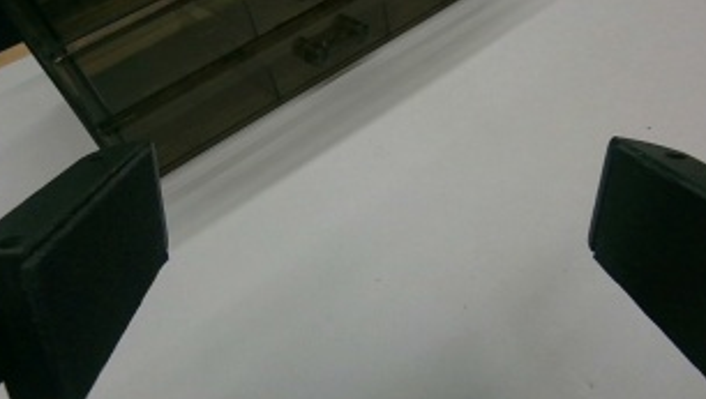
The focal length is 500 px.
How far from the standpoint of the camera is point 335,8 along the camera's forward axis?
0.787ft

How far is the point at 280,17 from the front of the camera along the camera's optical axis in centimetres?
22.4

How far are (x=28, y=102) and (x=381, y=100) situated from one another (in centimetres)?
23.5

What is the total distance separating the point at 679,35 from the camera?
0.23 metres

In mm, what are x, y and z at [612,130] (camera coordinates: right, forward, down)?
(102, 197, -27)

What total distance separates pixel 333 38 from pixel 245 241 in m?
0.12

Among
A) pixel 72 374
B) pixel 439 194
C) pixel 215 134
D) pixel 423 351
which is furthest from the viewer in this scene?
pixel 215 134

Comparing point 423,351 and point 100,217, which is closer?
point 100,217

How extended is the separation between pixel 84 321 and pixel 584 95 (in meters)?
0.21

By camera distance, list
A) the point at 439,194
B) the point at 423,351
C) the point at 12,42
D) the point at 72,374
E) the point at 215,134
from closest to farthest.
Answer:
the point at 72,374
the point at 423,351
the point at 439,194
the point at 215,134
the point at 12,42

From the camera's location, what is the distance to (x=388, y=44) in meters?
0.28

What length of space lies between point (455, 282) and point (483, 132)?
0.248 feet

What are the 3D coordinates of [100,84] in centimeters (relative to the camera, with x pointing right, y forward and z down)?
(-9.8, 19.1, -4.5)

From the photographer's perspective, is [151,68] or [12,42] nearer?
[151,68]

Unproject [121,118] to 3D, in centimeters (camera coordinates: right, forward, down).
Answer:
(-9.5, 20.2, -3.3)

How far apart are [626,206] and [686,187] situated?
13mm

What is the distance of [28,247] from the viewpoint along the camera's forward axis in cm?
6.3

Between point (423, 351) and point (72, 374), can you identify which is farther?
point (423, 351)

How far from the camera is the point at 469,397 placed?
13.8 cm

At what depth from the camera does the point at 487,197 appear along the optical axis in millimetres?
186

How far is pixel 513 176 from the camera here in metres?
0.19

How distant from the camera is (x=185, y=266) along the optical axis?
7.47 inches

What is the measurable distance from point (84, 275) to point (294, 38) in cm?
18.4
